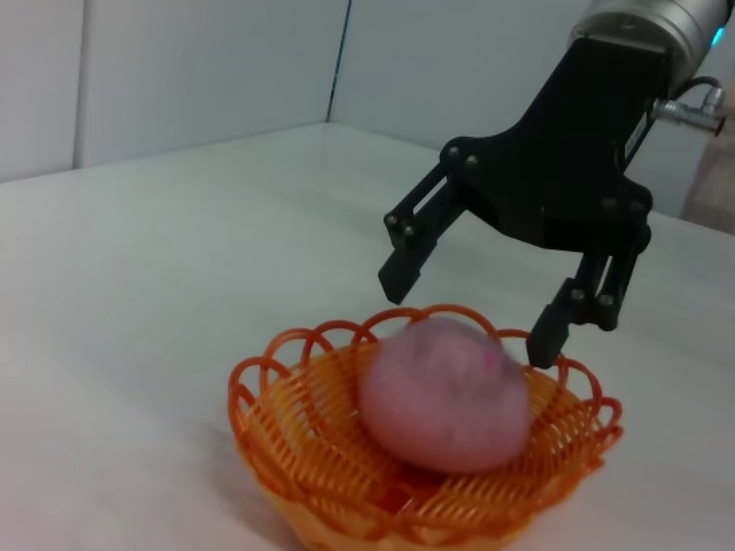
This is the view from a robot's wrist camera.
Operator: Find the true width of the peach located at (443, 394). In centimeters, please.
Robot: Something like 6 cm.
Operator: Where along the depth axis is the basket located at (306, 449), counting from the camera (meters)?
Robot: Roughly 0.29 m from the viewpoint.
